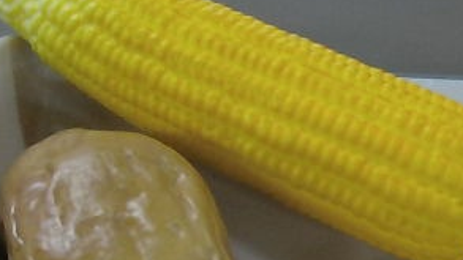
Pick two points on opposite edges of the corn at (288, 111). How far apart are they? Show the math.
True span ≈ 5.1 cm
Edge pixels: (255, 186), (318, 45)
Apparent span = sqrt((318 - 255)^2 + (186 - 45)^2) = 154 px
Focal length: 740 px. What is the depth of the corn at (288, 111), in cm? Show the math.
Depth = focal length * true span / apparent span = 740 * 5.1 / 154 = 24.5 cm
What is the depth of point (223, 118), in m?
0.230
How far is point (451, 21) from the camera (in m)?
0.392
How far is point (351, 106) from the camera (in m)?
0.227
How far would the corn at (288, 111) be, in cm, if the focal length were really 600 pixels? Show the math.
Depth = focal length * true span / apparent span = 600 * 5.1 / 154 = 19.9 cm
